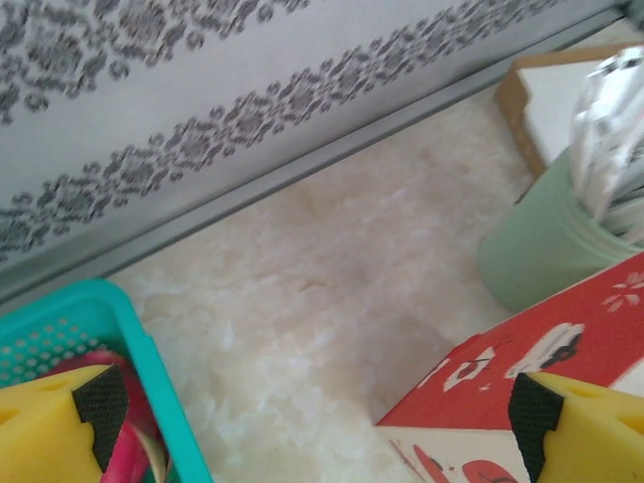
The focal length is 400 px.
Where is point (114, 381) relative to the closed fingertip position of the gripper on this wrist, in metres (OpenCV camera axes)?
(-0.047, -0.003, -0.003)

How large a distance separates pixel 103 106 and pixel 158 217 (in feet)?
0.519

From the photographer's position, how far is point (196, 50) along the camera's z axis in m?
0.307

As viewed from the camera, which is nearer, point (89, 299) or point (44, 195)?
point (89, 299)

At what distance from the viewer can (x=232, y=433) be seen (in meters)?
0.346

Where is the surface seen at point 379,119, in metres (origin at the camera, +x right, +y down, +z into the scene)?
(0.084, -0.164, 0.517)

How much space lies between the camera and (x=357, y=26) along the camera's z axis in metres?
0.375

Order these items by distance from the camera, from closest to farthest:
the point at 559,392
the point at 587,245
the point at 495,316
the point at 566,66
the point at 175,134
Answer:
the point at 559,392 < the point at 587,245 < the point at 175,134 < the point at 495,316 < the point at 566,66

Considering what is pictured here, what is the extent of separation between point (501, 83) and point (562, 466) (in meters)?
0.510

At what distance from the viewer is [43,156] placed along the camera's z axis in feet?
1.011

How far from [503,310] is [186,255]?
12.90 inches

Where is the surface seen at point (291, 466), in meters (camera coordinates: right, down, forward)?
(-0.020, 0.189, 0.335)

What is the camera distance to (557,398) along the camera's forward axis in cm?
7.8

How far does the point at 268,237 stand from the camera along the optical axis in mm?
423

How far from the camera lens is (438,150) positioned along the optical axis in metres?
0.471

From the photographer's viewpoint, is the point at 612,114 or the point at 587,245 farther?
the point at 587,245

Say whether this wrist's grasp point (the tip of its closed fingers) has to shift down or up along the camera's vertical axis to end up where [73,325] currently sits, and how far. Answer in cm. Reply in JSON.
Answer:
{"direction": "down", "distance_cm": 2.8}

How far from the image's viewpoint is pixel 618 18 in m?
0.606

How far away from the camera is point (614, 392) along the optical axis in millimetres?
79

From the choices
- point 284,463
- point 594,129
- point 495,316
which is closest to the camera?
point 594,129

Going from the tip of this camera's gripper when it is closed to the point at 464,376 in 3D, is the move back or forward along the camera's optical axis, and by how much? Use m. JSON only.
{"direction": "forward", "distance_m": 0.166}

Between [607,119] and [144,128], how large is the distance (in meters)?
0.334

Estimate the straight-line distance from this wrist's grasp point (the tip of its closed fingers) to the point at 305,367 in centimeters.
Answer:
28.7

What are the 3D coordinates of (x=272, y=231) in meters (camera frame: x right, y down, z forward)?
(-0.046, -0.014, 0.426)

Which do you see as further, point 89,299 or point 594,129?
point 89,299

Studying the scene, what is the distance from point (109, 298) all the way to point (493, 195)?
39.7 cm

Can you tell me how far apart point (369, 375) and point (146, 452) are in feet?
0.645
